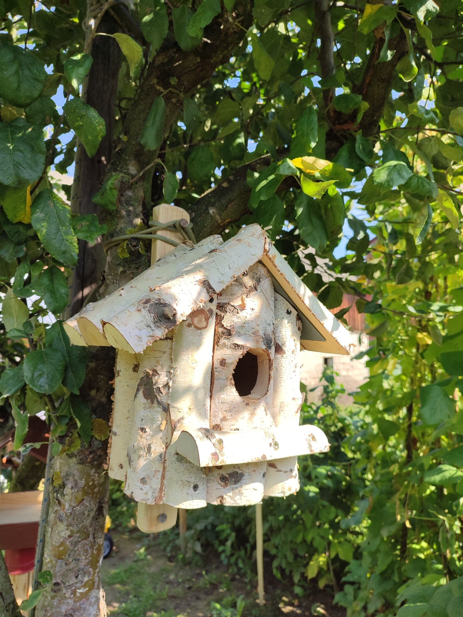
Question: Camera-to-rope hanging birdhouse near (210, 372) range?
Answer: 90.5 cm

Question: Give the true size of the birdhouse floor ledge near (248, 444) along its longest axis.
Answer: 18.0 cm

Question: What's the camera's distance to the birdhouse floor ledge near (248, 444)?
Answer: 87.2 cm

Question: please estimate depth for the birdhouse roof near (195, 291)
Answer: 85.5 cm

